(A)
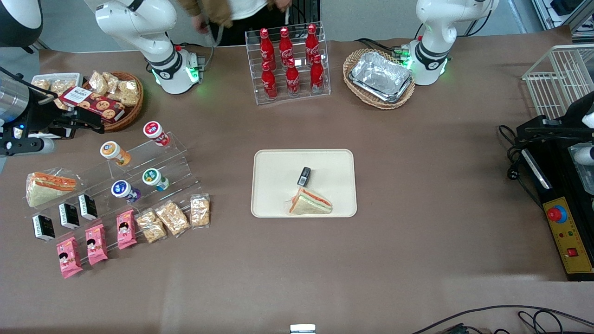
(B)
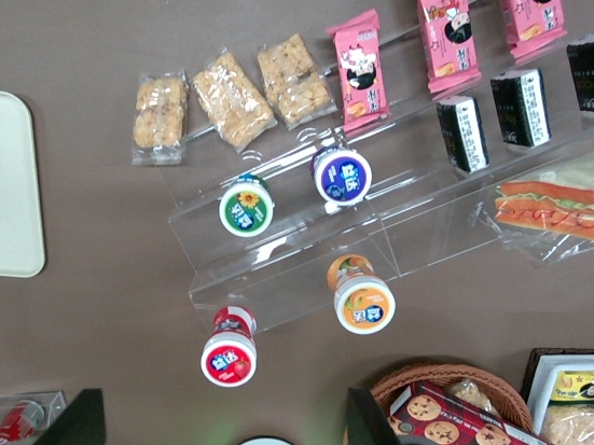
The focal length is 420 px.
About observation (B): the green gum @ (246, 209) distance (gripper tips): 0.29m
